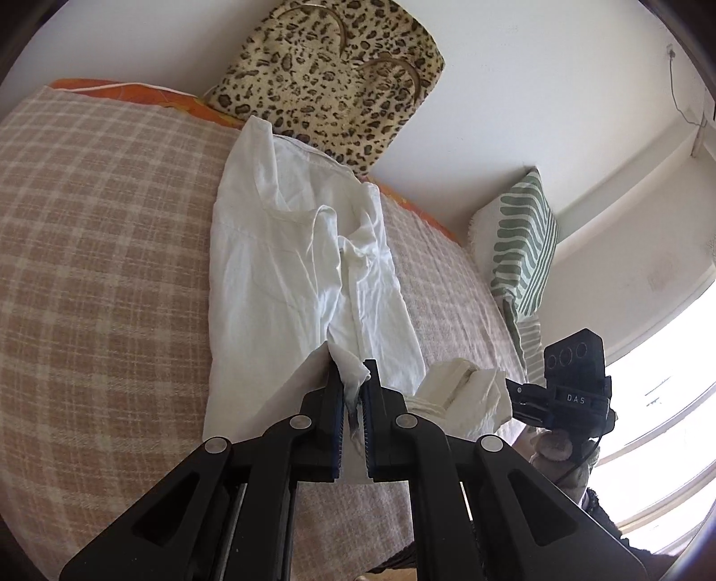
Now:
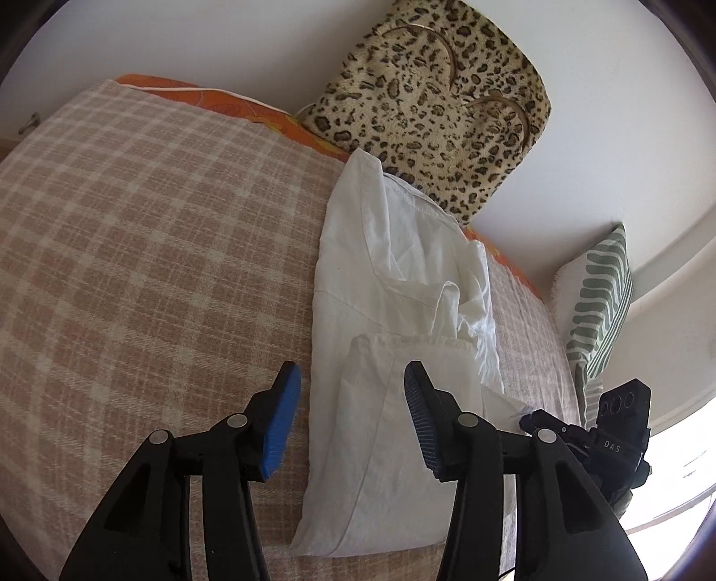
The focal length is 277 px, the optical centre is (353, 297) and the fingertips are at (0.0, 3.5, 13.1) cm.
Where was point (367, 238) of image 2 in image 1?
[257, 184]
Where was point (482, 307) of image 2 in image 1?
[371, 234]
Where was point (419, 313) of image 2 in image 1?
[298, 232]
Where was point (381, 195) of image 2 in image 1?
[269, 149]
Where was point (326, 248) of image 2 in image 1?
[222, 193]
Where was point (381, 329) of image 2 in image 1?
[268, 247]
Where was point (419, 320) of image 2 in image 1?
[299, 237]
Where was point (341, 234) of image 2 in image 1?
[235, 183]
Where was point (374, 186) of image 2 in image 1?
[263, 142]
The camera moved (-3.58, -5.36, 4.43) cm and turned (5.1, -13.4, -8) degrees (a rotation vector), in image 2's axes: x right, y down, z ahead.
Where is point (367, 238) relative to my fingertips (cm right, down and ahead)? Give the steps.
In image 1: (257, 184)
Lens distortion: too large to triangulate
Depth ≈ 25.2 cm
Right of the camera = (x − centre x) × depth ÷ focal length = (367 − 353) × 25.2 ÷ 277 = 1.3 cm
Down from the camera = (y − centre y) × depth ÷ focal length = (238 − 297) × 25.2 ÷ 277 = -5.4 cm
Offset = (right, down, depth) − fingertips = (1.3, -5.4, 25.2) − (0.0, 3.5, 13.1) = (1.3, -8.9, 12.1) cm
Between the fingers? no
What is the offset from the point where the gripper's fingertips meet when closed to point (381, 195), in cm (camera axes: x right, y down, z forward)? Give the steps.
In image 1: (269, 149)
Lens distortion: too large to triangulate
Depth ≈ 26.6 cm
Right of the camera ≈ 2.8 cm
Down from the camera ≈ -10.3 cm
Offset = (right, down, depth) − fingertips = (2.8, -10.3, 26.6) − (0.0, 3.5, 13.1) = (2.8, -13.8, 13.5) cm
Between the fingers? no
